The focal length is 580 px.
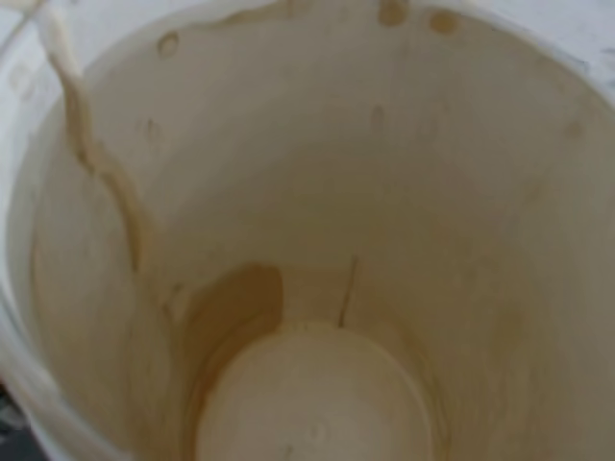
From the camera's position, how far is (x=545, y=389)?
11.0 cm
